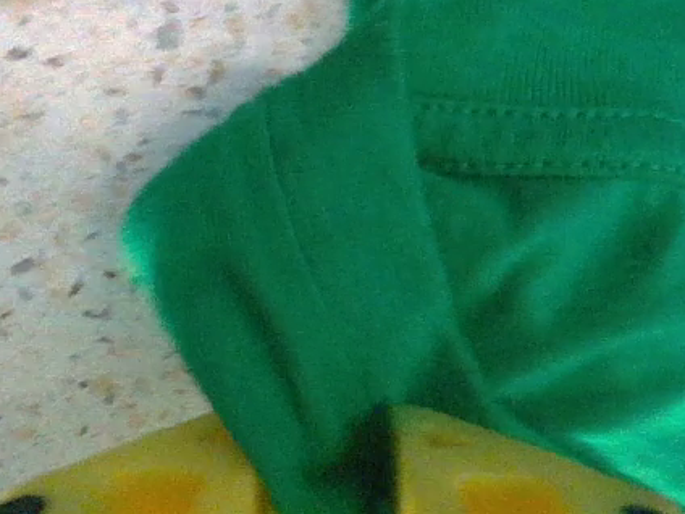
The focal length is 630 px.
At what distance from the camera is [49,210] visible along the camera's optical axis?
91 millimetres

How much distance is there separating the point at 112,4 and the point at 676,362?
0.146 meters

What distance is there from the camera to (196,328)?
8.5cm

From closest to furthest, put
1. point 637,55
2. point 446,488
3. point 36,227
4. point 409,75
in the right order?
1. point 446,488
2. point 36,227
3. point 409,75
4. point 637,55

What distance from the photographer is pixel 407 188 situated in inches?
4.12

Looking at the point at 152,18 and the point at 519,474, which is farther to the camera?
the point at 152,18

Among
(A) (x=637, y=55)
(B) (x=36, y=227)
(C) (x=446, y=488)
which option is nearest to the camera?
(C) (x=446, y=488)

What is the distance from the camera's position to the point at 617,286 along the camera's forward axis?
0.143 metres

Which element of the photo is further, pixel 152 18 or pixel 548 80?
pixel 548 80

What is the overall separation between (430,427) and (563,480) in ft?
0.059

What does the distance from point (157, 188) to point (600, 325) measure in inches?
3.85

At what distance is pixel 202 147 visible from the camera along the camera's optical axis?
96 mm

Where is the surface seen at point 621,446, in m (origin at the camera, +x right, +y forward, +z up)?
(0.064, 0.150, -0.044)

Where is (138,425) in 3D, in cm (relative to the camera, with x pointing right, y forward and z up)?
(-3.3, 10.2, -2.7)

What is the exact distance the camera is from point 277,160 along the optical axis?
94mm

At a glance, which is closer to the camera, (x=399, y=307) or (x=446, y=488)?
(x=446, y=488)

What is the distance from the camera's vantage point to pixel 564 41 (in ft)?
0.442

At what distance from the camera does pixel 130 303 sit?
99 mm

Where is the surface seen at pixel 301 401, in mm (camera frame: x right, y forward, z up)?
(-5, 84, -19)

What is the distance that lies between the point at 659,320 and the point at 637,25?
0.071m

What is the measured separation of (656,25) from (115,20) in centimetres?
13.0

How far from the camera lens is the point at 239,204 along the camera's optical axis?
9.1 cm

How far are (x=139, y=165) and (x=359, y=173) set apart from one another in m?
0.035
